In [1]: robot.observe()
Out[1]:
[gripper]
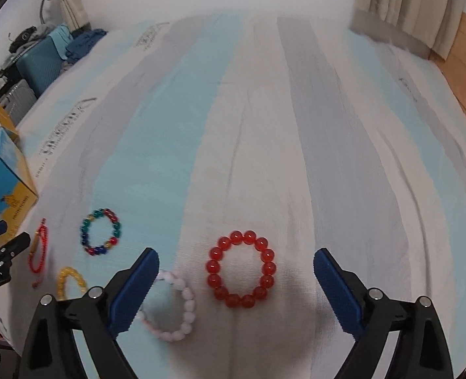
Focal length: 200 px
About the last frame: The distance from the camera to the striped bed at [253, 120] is 31.4 cm.
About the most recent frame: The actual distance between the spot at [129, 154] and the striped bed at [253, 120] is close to 20.2 cm.
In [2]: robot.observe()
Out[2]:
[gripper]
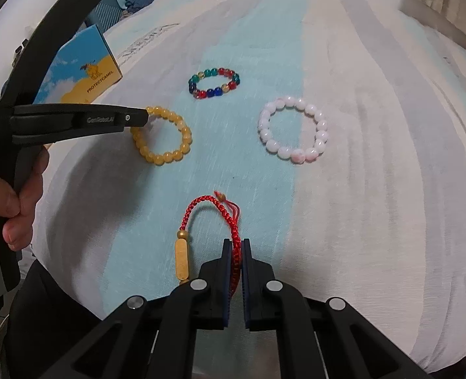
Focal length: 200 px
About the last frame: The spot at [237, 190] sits 16.6 cm from the camera.
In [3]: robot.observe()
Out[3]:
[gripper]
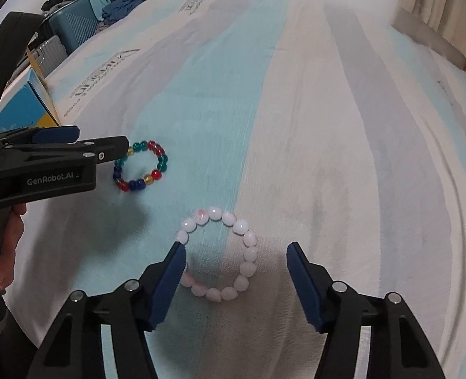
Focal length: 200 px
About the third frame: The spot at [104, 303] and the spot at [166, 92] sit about 28.1 cm from each other.
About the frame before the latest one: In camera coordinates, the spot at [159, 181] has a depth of 18.0 cm.
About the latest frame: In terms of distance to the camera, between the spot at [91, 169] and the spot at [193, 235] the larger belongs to the spot at [193, 235].
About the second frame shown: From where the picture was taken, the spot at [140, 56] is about 31.7 cm away.
